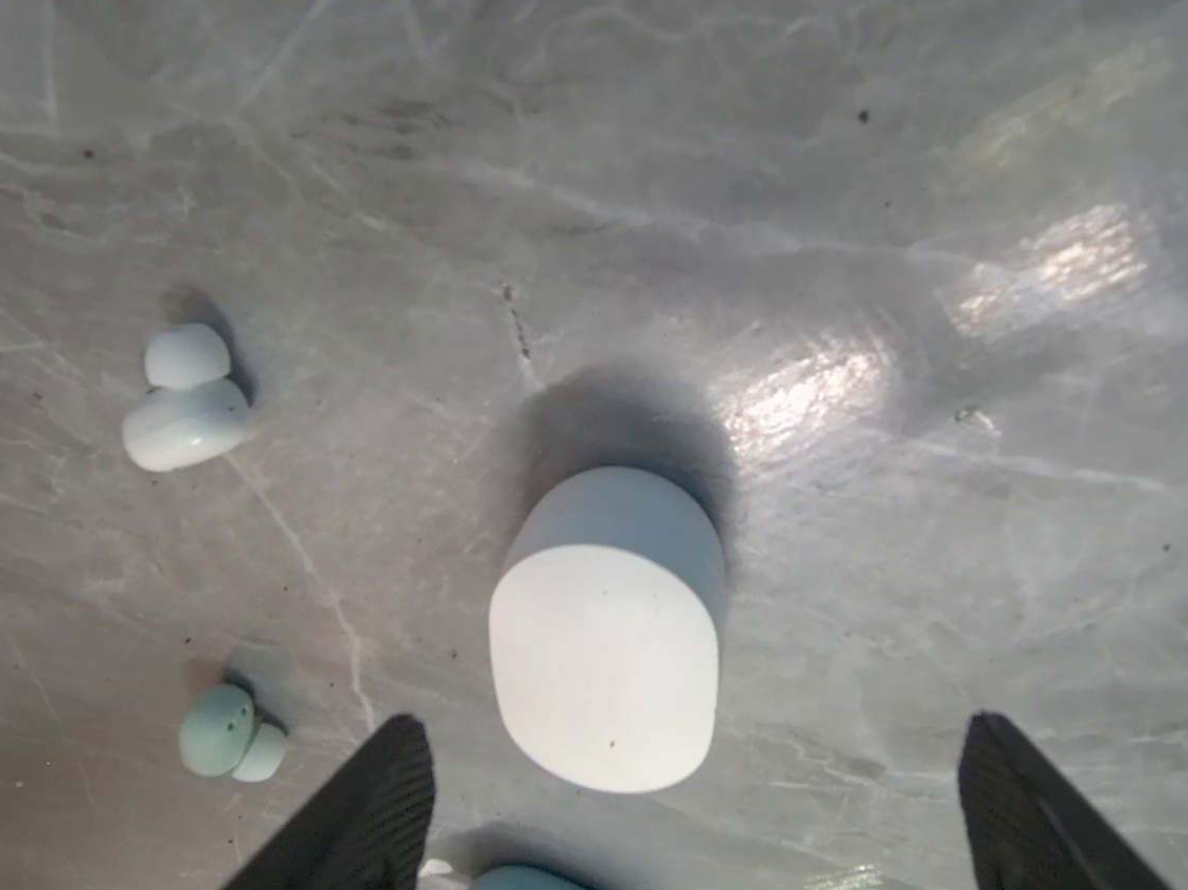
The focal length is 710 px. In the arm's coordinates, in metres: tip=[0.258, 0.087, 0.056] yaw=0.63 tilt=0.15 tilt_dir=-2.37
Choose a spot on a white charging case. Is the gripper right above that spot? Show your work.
White charging case: pixel (609, 596)
Going straight down, the gripper lands at: (710, 594)
Gap right in the image ~ -0.017 m
Gap up in the image ~ 0.001 m
Image right, in the arm's axes = (cos(yaw), sin(yaw)) = (cos(0.63), sin(0.63)) = (0.808, 0.589)
Image up, in the arm's axes = (-sin(yaw), cos(yaw)) = (-0.589, 0.808)
Move = gap right * image right + gap up * image up = -0.017 * (0.808, 0.589) + 0.001 * (-0.589, 0.808) = (-0.014, -0.009) m
Goal = tip + move = (0.258, 0.087) + (-0.014, -0.009) = (0.244, 0.078) m
Length of the move = sqrt((-0.014)**2 + (-0.009)**2) = 0.017 m
Lined up (within 0.02 m)? 0.017 < 0.02, so yes
